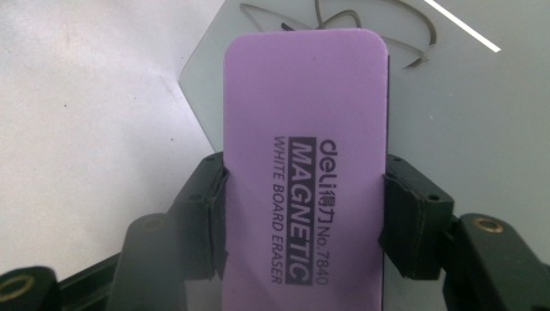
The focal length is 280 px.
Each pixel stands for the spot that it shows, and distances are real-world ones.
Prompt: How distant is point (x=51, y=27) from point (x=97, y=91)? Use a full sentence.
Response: Point (x=51, y=27) lies at a distance from point (x=97, y=91) of about 0.056m.

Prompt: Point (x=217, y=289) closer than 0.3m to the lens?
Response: yes

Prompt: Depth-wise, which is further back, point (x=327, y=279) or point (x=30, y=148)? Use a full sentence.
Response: Out of point (x=327, y=279) and point (x=30, y=148), the one further from the camera is point (x=30, y=148).

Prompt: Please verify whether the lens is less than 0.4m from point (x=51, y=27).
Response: yes

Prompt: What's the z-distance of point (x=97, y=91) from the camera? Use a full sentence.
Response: Relative to the camera, point (x=97, y=91) sits at a depth of 0.154m.

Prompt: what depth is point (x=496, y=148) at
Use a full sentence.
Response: The range from the camera to point (x=496, y=148) is 0.084m.

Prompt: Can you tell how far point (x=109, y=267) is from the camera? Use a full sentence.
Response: Point (x=109, y=267) sits 0.061m from the camera.

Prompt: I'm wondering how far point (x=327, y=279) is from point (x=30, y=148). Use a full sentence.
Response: The 3D distance between point (x=30, y=148) and point (x=327, y=279) comes to 0.138m.

